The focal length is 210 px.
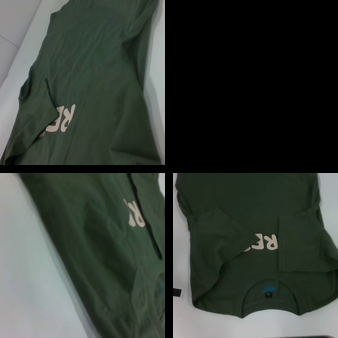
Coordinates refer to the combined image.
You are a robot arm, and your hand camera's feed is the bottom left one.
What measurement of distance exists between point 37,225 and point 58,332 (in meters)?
0.102

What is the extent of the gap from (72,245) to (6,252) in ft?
0.236

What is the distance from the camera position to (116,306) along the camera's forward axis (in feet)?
0.799

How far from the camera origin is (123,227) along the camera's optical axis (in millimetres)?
313

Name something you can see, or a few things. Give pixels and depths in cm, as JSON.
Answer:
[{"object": "shirt", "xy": [103, 259], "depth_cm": 25.0}]

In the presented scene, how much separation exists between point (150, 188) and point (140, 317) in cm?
30.8

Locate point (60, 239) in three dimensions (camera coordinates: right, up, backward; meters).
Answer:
(-0.023, 0.016, -0.214)

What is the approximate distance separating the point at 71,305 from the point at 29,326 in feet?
0.165

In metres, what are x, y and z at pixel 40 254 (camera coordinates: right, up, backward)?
(-0.040, 0.001, -0.196)

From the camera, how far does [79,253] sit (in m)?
0.223

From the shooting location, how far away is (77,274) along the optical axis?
0.710 ft

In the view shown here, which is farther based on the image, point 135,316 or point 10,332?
point 135,316

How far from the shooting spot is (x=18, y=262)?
0.577ft

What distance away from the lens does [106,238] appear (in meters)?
0.256

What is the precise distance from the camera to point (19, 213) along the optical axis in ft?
0.635

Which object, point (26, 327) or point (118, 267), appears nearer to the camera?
point (26, 327)

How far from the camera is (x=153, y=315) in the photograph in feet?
0.999

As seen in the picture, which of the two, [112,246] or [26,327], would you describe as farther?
[112,246]
